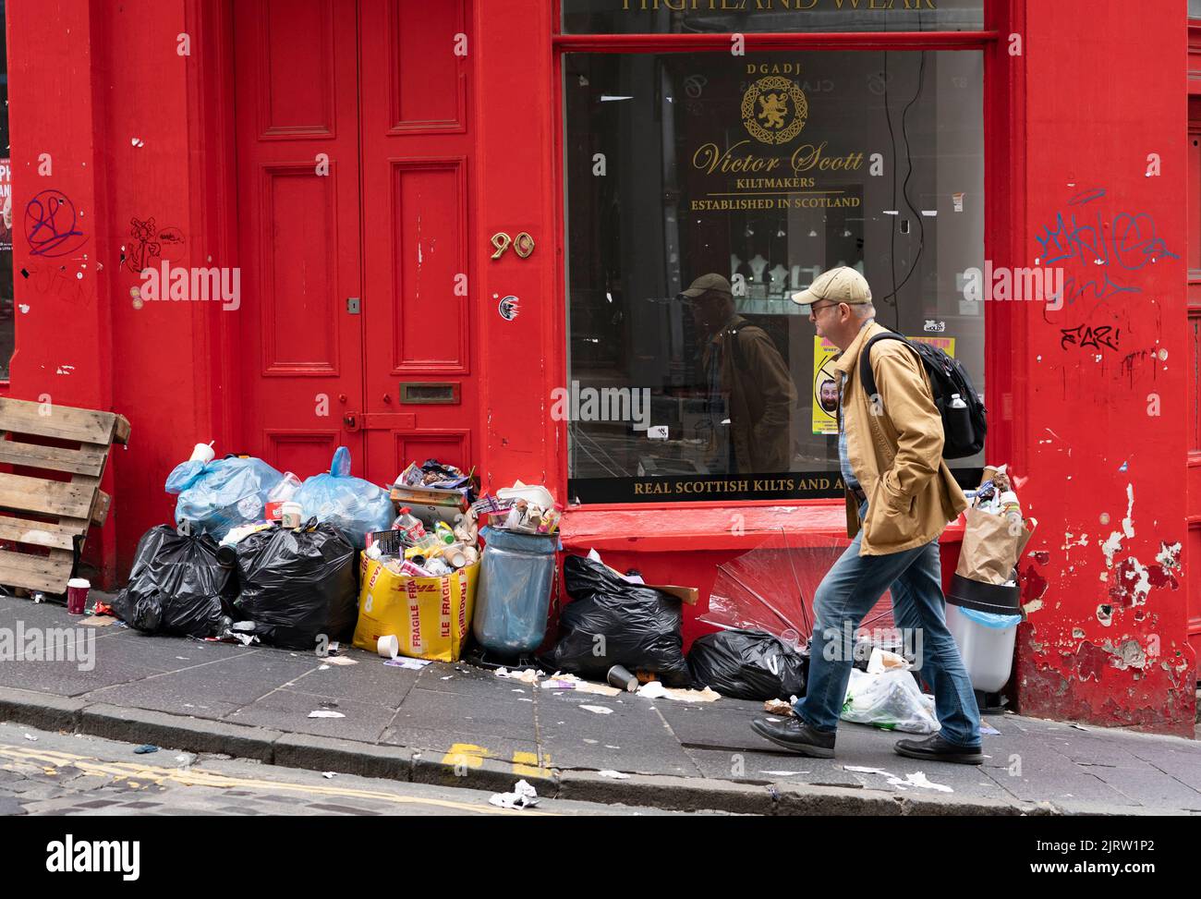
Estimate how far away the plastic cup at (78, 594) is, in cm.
693.0
